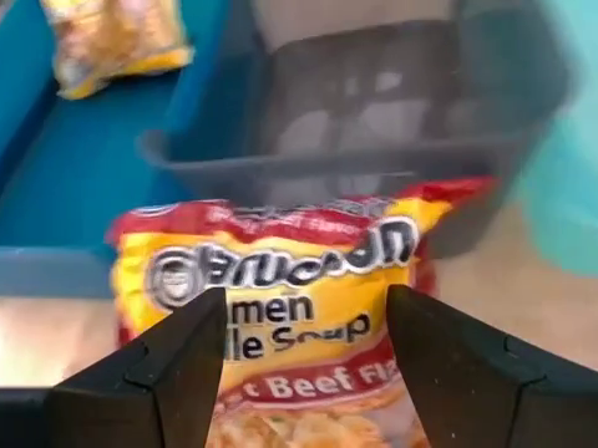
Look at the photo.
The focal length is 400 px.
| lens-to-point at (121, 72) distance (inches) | 12 |
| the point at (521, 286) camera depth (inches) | 7 |
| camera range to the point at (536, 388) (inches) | 2 |
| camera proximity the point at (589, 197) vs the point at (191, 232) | point at (191, 232) |
